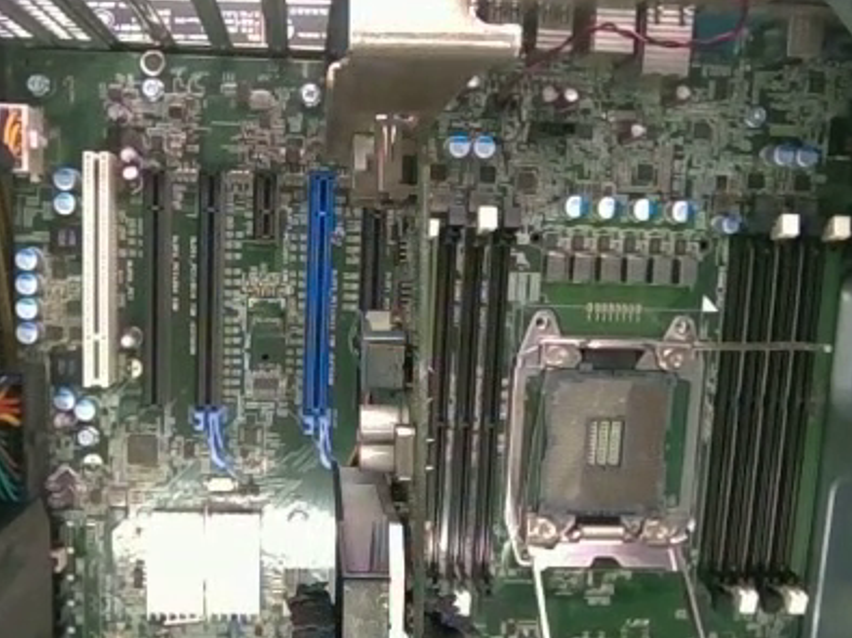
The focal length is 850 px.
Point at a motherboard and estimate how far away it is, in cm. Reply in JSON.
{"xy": [589, 299], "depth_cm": 33.0}
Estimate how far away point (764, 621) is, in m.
0.35
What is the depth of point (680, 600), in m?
0.35
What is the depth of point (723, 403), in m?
0.34
